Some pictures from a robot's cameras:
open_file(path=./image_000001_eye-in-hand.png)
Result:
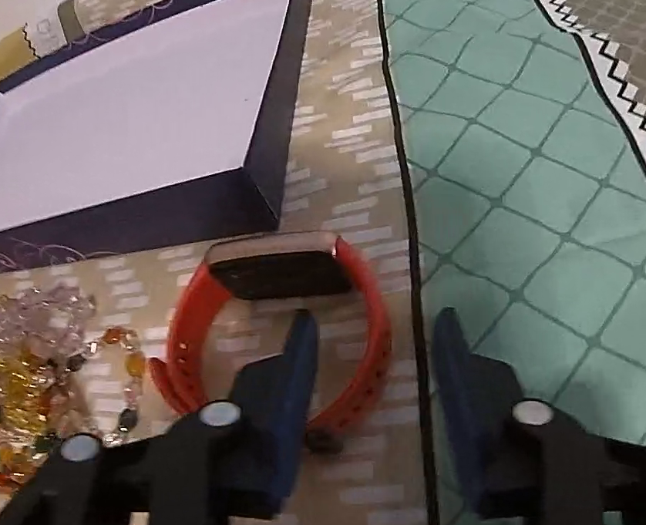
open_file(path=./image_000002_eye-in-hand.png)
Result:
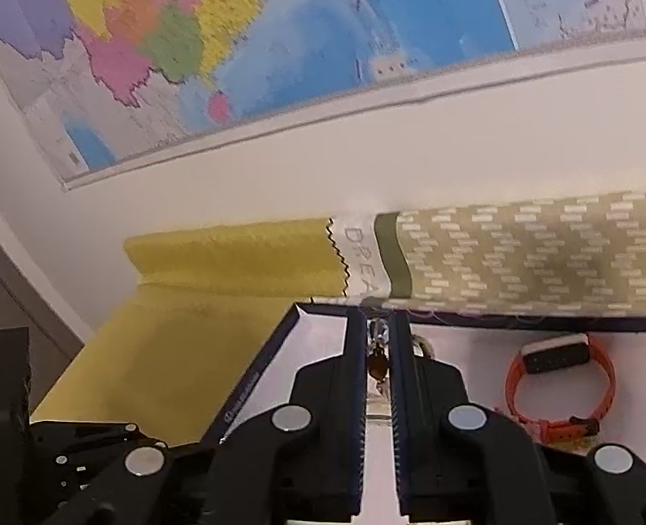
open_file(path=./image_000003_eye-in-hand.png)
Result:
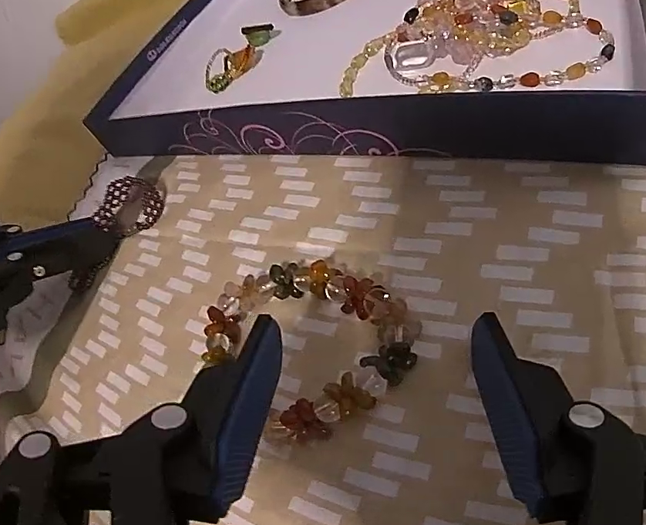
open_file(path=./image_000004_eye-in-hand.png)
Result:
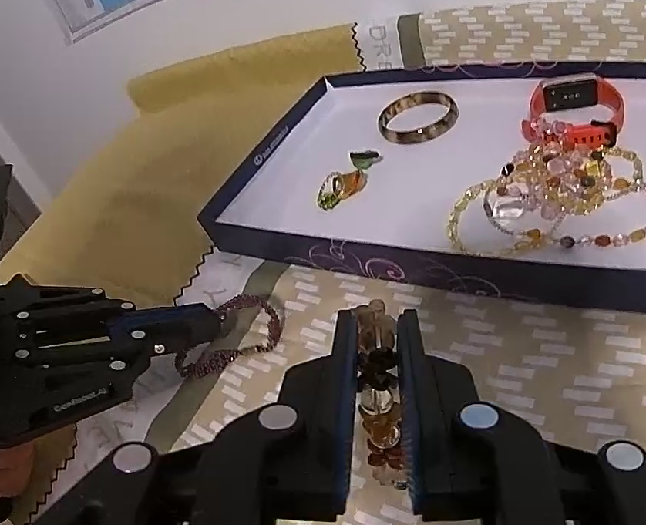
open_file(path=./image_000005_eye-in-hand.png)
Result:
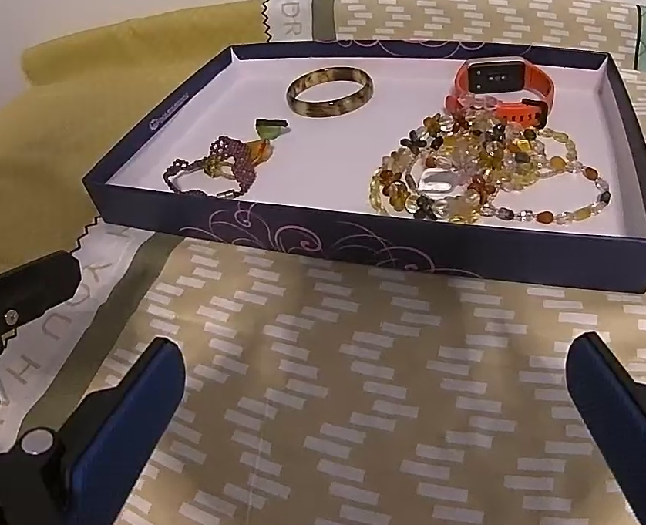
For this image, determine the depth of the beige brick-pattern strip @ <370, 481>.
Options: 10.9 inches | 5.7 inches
5.7 inches

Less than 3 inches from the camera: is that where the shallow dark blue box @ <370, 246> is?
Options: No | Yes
No

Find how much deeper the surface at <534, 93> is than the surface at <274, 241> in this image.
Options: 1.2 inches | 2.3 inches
2.3 inches

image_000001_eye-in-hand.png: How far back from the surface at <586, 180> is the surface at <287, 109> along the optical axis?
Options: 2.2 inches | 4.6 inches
2.2 inches

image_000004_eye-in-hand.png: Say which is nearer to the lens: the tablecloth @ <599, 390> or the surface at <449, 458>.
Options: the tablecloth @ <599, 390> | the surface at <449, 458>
the surface at <449, 458>

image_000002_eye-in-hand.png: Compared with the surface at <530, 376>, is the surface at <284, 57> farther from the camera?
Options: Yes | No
Yes

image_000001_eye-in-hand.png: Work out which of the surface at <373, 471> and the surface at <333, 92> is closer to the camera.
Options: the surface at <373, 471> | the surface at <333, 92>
the surface at <373, 471>

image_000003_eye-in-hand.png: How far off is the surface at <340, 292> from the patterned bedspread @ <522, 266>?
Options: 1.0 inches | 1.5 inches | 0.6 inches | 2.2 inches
2.2 inches

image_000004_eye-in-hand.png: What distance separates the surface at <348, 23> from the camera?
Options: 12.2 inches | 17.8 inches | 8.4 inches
17.8 inches

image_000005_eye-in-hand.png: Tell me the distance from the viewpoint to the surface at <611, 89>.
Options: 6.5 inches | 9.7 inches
9.7 inches

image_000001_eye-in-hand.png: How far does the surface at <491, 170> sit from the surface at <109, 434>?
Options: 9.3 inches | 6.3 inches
6.3 inches

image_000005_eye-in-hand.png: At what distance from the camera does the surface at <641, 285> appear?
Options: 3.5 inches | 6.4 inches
6.4 inches

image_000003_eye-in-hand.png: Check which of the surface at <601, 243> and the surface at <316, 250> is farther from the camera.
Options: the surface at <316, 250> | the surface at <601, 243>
the surface at <316, 250>

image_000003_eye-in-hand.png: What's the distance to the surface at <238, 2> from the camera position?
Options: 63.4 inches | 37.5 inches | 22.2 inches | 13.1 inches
13.1 inches

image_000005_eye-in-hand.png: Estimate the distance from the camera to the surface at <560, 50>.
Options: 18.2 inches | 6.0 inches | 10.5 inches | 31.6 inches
10.5 inches

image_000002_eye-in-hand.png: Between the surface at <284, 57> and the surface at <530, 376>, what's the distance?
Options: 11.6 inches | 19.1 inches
11.6 inches

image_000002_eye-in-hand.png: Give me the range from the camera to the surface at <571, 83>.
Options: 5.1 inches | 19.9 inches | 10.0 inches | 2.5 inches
10.0 inches

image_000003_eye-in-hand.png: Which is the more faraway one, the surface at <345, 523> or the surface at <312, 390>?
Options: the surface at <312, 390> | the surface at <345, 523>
the surface at <312, 390>

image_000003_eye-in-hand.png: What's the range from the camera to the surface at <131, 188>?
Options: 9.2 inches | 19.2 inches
9.2 inches

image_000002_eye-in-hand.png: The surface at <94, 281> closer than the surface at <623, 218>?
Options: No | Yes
No

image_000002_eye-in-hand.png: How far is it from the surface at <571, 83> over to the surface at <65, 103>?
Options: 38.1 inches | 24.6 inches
24.6 inches

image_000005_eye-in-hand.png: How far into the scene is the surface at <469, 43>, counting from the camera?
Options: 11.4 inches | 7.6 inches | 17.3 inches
11.4 inches

